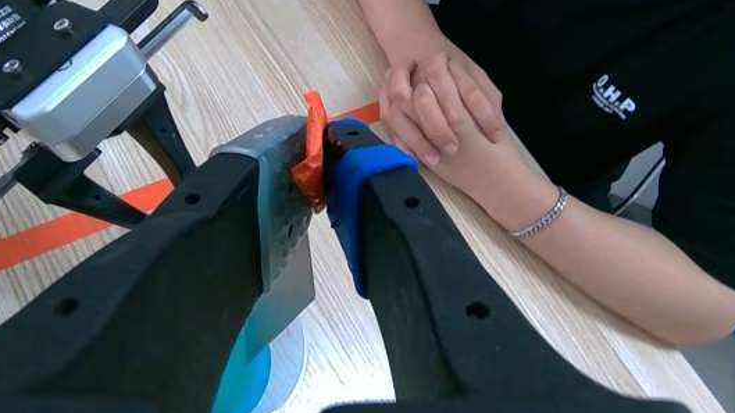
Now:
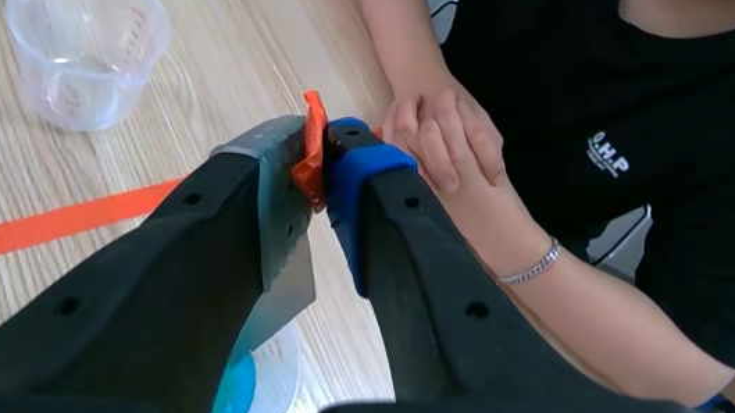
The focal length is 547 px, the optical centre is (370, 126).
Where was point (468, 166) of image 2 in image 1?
[466, 126]
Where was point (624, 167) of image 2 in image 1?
[631, 108]
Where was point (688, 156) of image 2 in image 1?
[693, 90]
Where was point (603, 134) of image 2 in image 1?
[607, 77]
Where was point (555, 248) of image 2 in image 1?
[562, 197]
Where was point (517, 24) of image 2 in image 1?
out of view
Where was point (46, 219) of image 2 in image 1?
[57, 224]
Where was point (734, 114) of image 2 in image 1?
out of view
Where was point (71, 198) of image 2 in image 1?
hidden
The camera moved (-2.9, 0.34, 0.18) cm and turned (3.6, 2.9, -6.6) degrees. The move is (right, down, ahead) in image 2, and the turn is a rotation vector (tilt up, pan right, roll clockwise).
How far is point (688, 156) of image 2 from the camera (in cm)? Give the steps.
In image 1: (693, 90)
Lens distortion: small
With the camera's turn undone = (693, 90) rotated by (-3.6, -2.9, 6.6) degrees = (657, 160)
Disparity in x = 657 − 688 = -31 px
Pixels from centre = 657 − 370 = 287 px
Depth = (focal length × move right − pixels from centre × move ahead) ÷ disparity = (547 × (-2.9) − 287 × 0.18) ÷ (-31) = (-1586.3 − 51.66) ÷ (-31) = -1637.96 ÷ (-31) = 52.8 cm
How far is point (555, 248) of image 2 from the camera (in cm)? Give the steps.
In image 1: (562, 197)
Lens distortion: small
With the camera's turn undone = (562, 197) rotated by (-3.6, -2.9, 6.6) degrees = (522, 251)
Disparity in x = 522 − 555 = -33 px
Pixels from centre = 522 − 370 = 152 px
Depth = (focal length × move right − pixels from centre × move ahead) ÷ disparity = (547 × (-2.9) − 152 × 0.18) ÷ (-33) = (-1586.3 − 27.36) ÷ (-33) = -1613.66 ÷ (-33) = 48.9 cm
